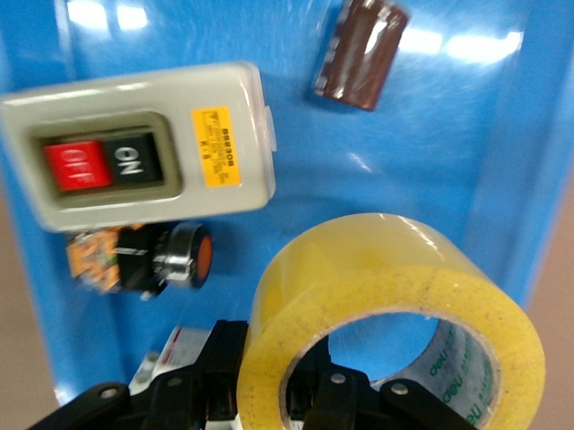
Camera distance of the tape at (395, 332)?
=> 22.6 cm
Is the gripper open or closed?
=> Open
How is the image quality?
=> The picture is a little soft and blurry, with bright reflections on the shiny plastic.
Along the viewing direction, how far away is pixel (384, 298)?
=> 9.8 cm
Estimate how far from the lens pixel (134, 346) is.
=> 23.1 cm
Pixel (125, 83) vs pixel (413, 50), which is nearer the lens?
=> Pixel (125, 83)
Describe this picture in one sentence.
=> A blue plastic bin holds a roll of yellowish clear tape, a grey box with red OFF and black ON buttons, a push-button switch and a dark brown cylinder, with black gripper fingers at the bottom edge.
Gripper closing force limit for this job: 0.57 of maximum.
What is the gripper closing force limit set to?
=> 0.57 of maximum
